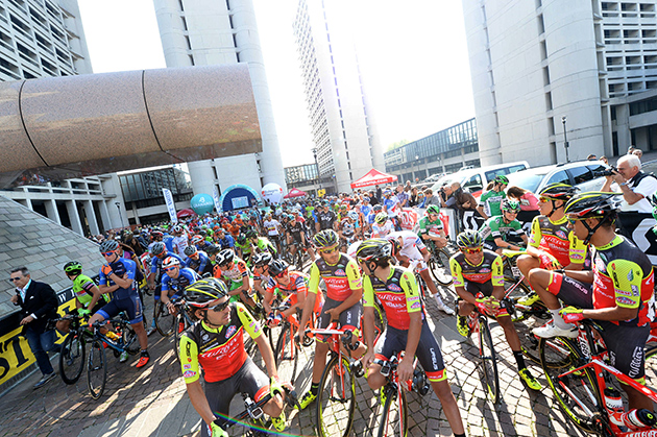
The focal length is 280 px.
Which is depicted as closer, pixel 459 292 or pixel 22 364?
pixel 459 292

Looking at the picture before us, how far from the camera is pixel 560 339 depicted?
3178mm

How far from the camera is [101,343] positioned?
5035 millimetres

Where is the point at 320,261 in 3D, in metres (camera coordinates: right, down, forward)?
(-0.12, 0.67, 4.30)

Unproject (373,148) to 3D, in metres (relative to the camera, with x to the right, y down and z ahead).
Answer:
(10.73, -16.53, 65.38)

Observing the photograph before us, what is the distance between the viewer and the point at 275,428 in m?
2.82

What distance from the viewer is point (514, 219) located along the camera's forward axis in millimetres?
5441

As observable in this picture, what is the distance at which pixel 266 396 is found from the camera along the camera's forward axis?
9.20ft

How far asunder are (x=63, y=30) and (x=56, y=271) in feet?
179

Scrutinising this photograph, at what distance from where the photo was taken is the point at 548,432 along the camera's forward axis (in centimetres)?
284

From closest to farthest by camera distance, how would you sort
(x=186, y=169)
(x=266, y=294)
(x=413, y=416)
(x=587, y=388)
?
(x=587, y=388) → (x=413, y=416) → (x=266, y=294) → (x=186, y=169)

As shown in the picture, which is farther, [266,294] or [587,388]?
[266,294]

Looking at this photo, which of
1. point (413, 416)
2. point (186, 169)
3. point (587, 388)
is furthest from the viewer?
point (186, 169)

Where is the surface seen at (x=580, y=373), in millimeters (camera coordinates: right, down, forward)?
(2627, 1621, 2883)

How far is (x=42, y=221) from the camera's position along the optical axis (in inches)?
386

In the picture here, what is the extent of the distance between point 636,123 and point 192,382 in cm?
5024

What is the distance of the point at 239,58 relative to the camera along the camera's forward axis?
42625 mm

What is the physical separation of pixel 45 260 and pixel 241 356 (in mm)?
8431

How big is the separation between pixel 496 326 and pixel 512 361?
3.10ft

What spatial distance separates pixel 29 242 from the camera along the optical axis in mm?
8141

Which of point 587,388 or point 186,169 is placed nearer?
point 587,388

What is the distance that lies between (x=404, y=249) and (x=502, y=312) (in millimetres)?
2540

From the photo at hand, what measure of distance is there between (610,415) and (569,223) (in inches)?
73.1
